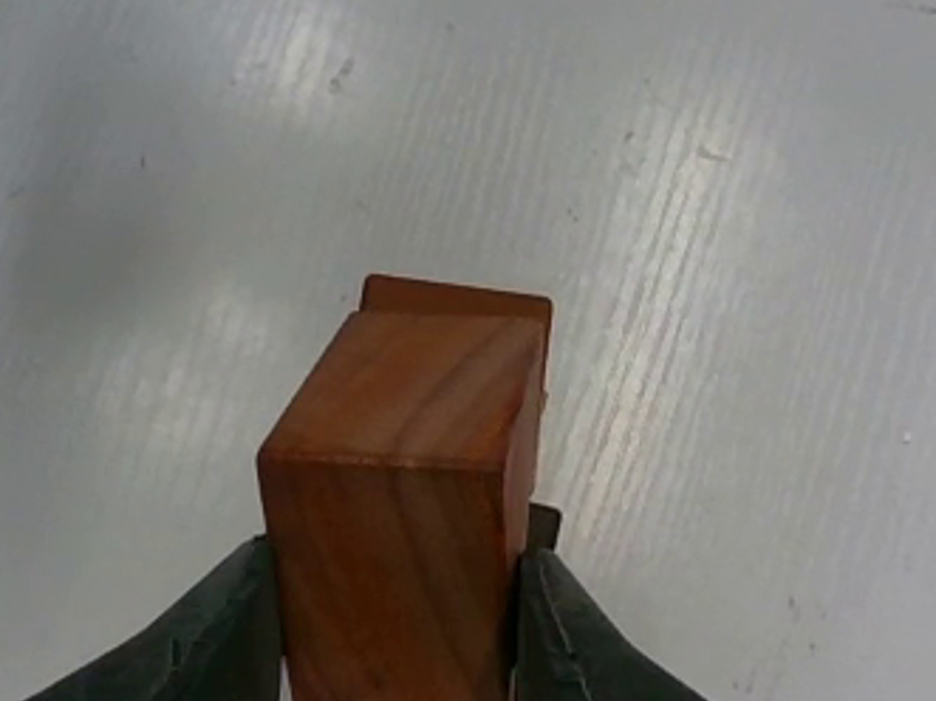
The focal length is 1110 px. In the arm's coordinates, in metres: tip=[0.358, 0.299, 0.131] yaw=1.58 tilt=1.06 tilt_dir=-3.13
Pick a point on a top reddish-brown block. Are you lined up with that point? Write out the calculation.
Top reddish-brown block: at (394, 498)
Going straight down, the gripper lands at: (399, 572)
Gap right in the image ≈ 0.000 m
Gap up in the image ≈ 0.007 m
Image right, in the arm's axes = (cos(yaw), sin(yaw)) = (cos(1.58), sin(1.58)) = (-0.009, 1.000)
Image up, in the arm's axes = (-sin(yaw), cos(yaw)) = (-1.000, -0.009)
Move = gap right × image right + gap up × image up = 0.000 × (-0.009, 1.000) + 0.007 × (-1.000, -0.009) = (-0.007, 0.000) m
Goal = tip + move = (0.358, 0.299) + (-0.007, 0.000) = (0.351, 0.299) m
Length of the move = √((-0.007)² + 0.000²) = 0.007 m
Lined up (within 0.02 m)? 0.007 < 0.02, so yes
